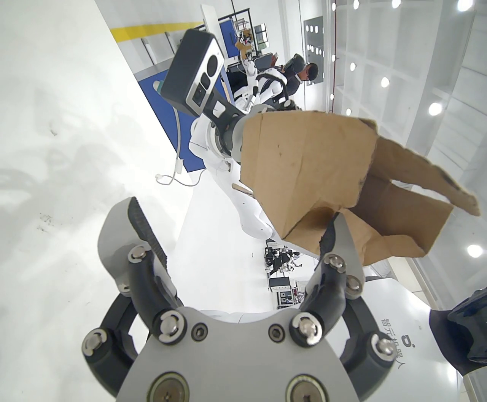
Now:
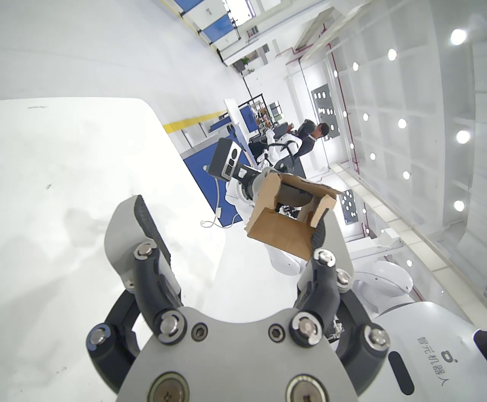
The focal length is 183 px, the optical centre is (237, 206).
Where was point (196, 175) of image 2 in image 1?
[155, 105]
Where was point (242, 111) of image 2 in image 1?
[222, 26]
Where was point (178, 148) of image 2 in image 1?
[135, 64]
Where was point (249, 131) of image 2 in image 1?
[228, 55]
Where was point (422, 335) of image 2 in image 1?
[386, 317]
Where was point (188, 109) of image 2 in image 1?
[150, 11]
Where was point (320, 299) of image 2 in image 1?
on the gripper
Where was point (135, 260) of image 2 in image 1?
on the gripper
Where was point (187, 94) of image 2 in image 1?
out of view
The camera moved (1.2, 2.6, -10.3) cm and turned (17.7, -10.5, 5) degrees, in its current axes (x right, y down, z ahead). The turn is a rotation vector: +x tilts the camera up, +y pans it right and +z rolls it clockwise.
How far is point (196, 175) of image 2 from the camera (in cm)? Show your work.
Same point in image 1: (155, 105)
Lens distortion: small
With the camera's turn undone = (155, 105) rotated by (-17.7, 10.5, -5) degrees = (194, 178)
Shift in y = 178 − 175 = 3 px, too small to triangulate
Depth ≈ 127.3 cm
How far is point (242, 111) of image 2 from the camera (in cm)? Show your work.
Same point in image 1: (222, 26)
Lens distortion: too large to triangulate
Depth ≈ 287.0 cm
